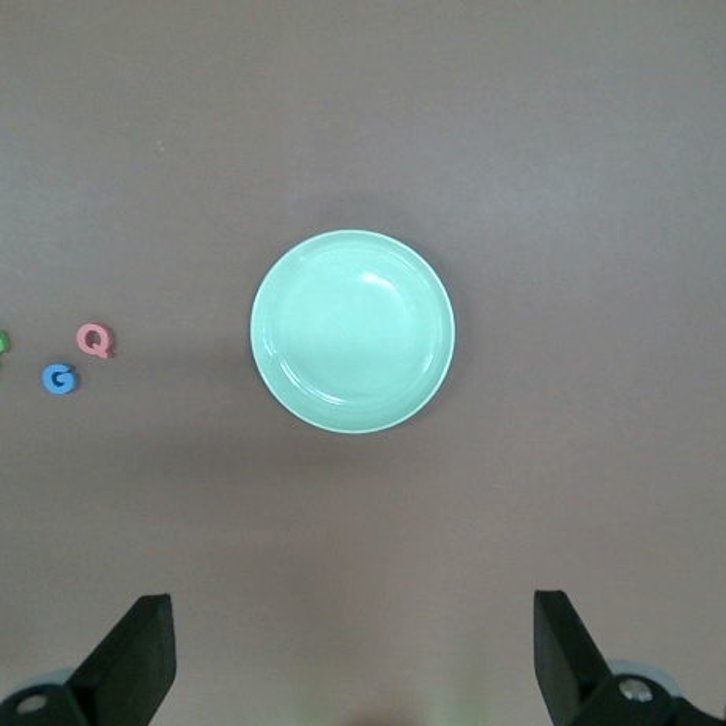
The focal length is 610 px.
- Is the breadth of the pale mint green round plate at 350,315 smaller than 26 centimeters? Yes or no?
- Yes
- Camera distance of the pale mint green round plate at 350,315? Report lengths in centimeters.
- 61.1 centimeters
